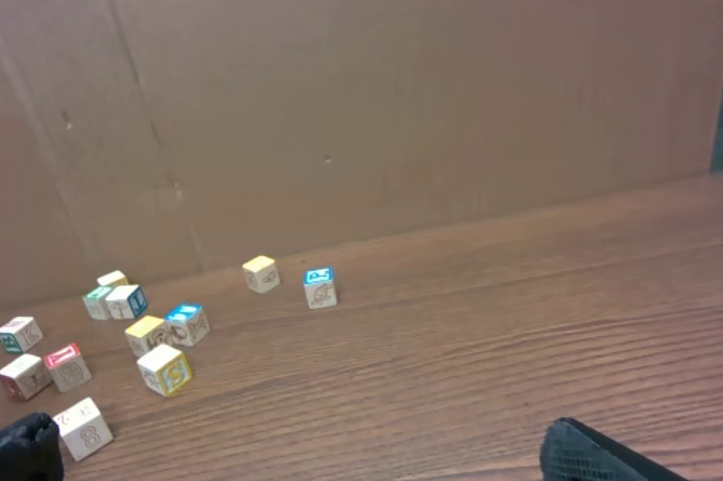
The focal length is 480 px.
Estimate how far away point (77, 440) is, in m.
0.361
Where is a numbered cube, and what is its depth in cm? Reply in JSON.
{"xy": [18, 333], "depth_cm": 53.4}
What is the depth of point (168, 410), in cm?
39.8
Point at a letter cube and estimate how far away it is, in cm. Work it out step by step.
Position in the image: (187, 323)
Endpoints: (180, 305), (195, 343)
Apparent span = sqrt((195 - 180)^2 + (343 - 305)^2) = 41 px
Actual span: about 4.0 cm
Distance from the camera = focal length * actual span / apparent span = 480 * 4.0 / 41 = 46.8 cm
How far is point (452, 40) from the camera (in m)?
0.522
